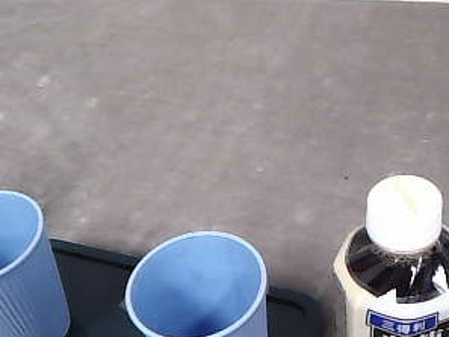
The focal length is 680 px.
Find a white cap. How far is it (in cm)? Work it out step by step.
Location: (404, 207)
Opposite edges: (404, 176), (404, 253)
Apparent size = 253 - 176 = 77 px
Actual size ≈ 3.2 cm
Distance from the camera = focal length × actual size / apparent size = 680 × 3.2 / 77 = 28.3 cm
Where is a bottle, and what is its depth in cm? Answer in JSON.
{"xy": [404, 268], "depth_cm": 28.9}
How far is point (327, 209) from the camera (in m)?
0.566
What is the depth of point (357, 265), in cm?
30.1
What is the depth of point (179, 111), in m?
0.683
